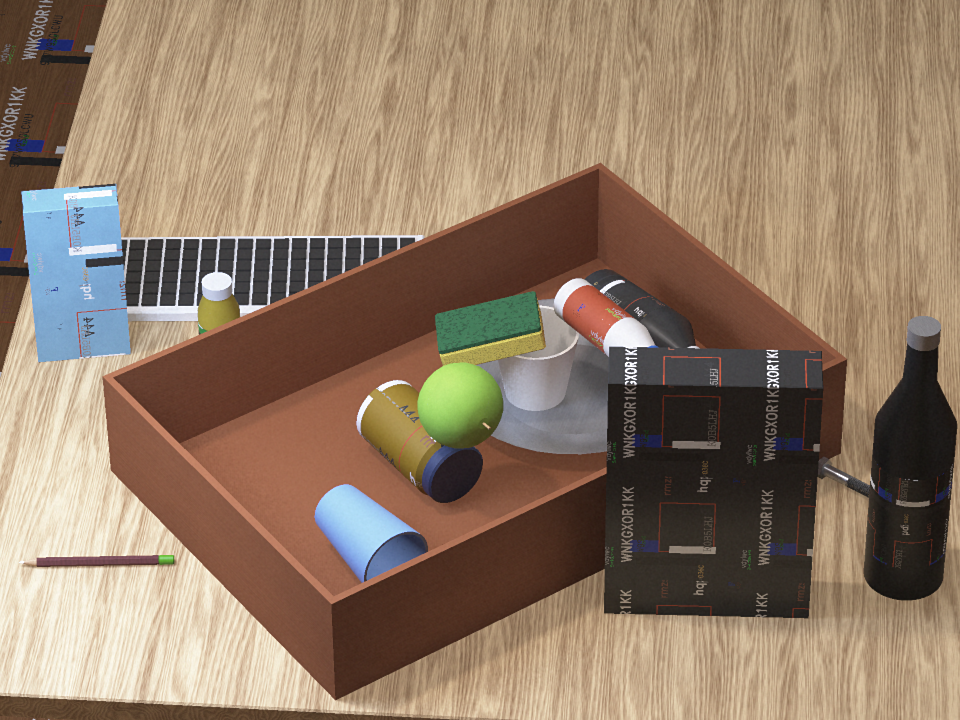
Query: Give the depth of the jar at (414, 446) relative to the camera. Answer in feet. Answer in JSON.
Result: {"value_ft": 12.1}
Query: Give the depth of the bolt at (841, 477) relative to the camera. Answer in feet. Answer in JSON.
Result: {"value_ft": 12.2}
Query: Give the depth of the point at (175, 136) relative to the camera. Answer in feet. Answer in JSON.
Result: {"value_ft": 13.7}
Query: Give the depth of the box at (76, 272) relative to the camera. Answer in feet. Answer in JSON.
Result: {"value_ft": 12.5}
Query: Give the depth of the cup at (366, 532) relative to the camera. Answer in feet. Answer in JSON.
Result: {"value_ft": 11.7}
